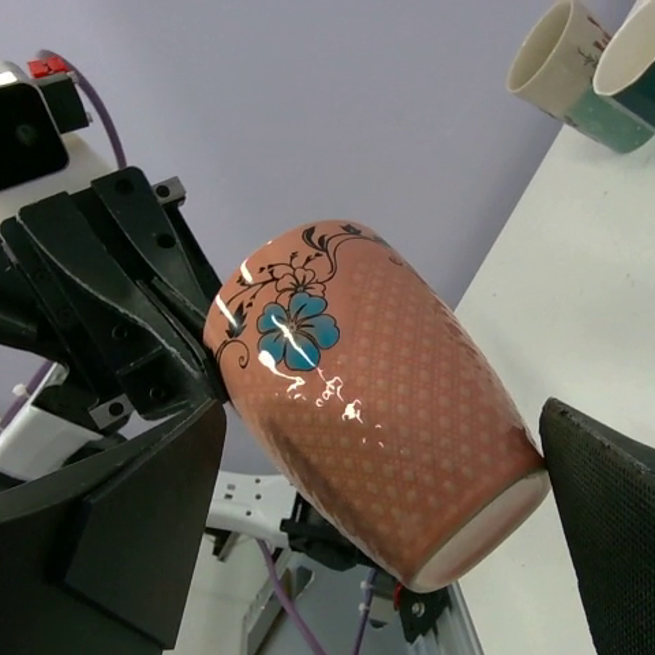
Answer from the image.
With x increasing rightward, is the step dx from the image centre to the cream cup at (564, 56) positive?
yes
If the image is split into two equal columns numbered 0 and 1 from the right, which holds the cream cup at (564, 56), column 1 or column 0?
column 0
